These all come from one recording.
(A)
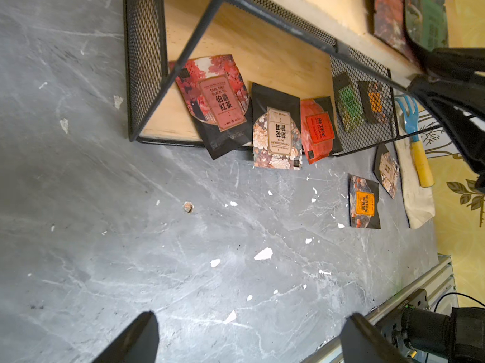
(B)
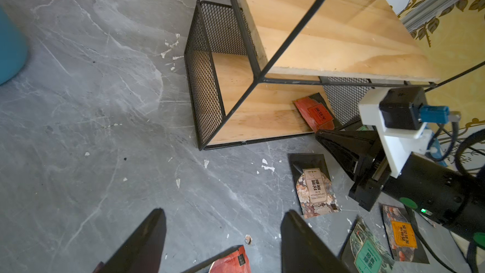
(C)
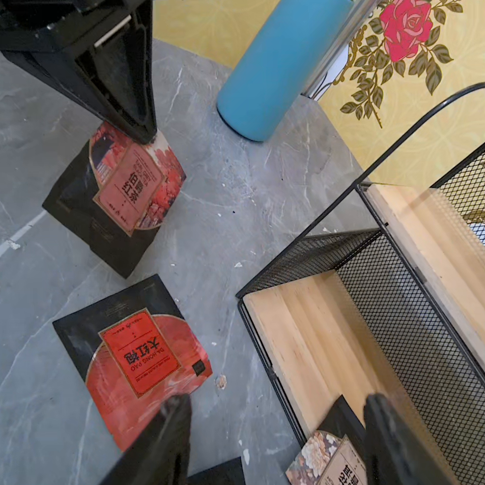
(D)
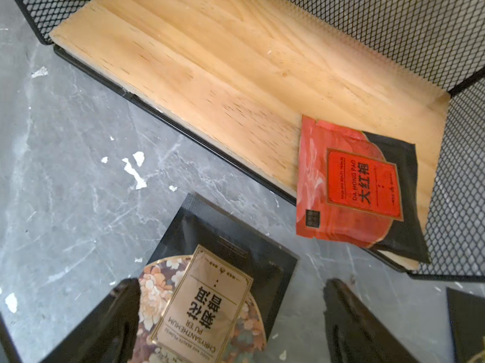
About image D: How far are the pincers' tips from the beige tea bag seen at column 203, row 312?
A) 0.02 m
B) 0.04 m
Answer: B)
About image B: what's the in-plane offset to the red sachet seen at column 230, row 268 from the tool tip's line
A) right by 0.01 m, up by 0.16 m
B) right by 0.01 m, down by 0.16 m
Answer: B)
